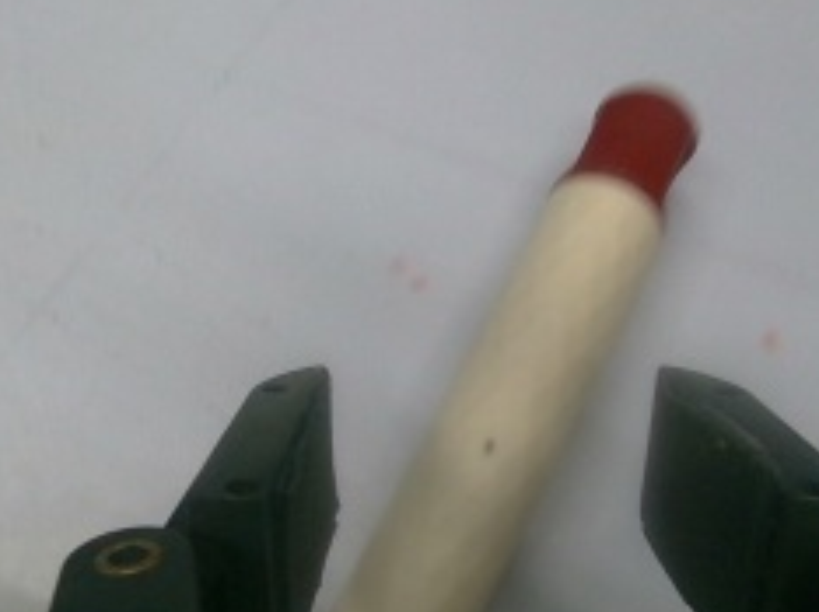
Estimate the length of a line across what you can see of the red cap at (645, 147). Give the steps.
Actual span ≈ 1.9 cm
Opposite edges: (592, 122), (680, 165)
Span in pixels = √((680 - 592)² + (165 - 122)²) = 98 px
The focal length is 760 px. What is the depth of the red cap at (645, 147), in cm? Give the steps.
Depth = focal length · actual span / span in pixels = 760 · 1.9 / 98 = 14.7 cm
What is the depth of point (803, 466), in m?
0.07
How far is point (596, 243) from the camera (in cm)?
13.9
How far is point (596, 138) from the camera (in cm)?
14.9
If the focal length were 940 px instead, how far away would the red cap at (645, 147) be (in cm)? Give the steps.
Depth = focal length · actual span / span in pixels = 940 · 1.9 / 98 = 18.2 cm
